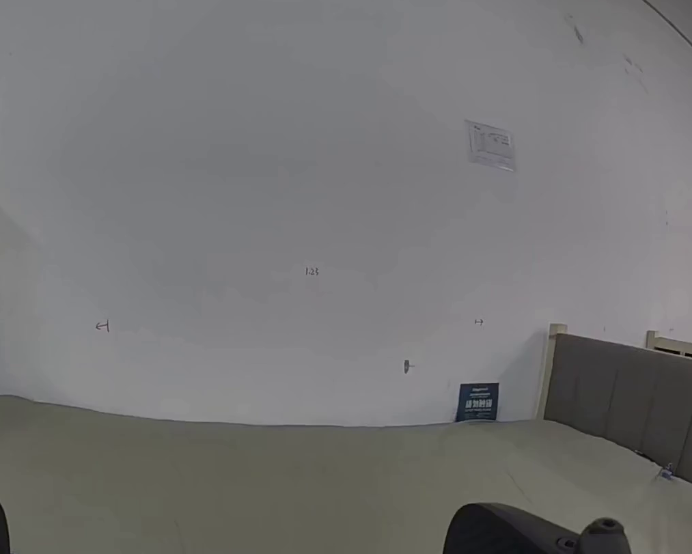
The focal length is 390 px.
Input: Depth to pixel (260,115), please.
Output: Somewhere near 45.3 inches.
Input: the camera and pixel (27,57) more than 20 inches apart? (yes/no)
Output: yes
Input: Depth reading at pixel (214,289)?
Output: Approximately 43.2 inches.
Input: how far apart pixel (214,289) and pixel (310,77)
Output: I'd say 30.3 inches.
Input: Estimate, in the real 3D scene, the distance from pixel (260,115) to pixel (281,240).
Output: Straight line: 16.1 inches.
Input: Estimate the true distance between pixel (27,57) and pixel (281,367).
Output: Best guess: 57.1 inches.
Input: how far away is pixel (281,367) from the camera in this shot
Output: Its depth is about 45.0 inches.
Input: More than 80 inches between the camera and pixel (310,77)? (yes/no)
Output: no
